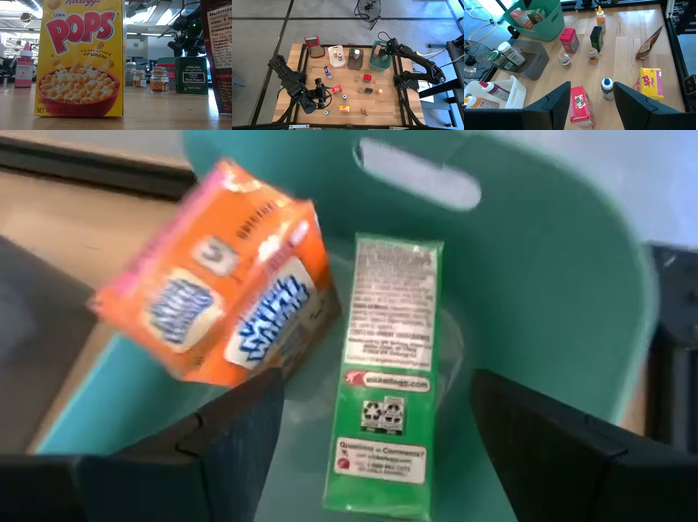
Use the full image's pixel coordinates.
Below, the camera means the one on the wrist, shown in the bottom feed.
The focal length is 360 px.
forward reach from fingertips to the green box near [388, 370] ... 3.3 cm
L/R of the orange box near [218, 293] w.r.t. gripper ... left
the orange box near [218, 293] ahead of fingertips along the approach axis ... 1.2 cm
